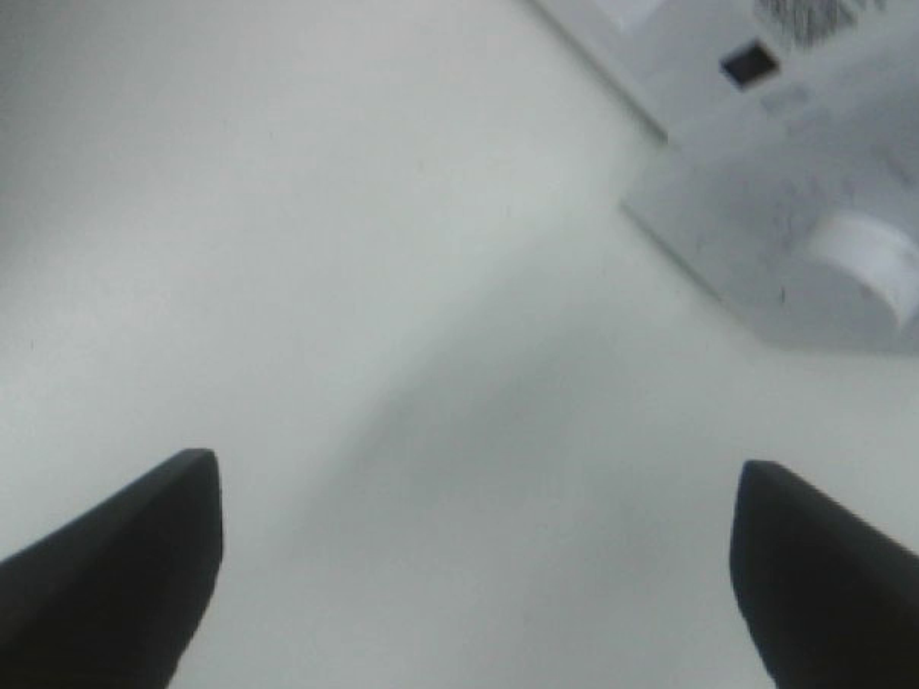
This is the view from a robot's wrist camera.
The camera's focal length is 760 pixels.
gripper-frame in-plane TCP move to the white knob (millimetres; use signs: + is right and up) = (100, 11)
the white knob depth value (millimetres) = 198
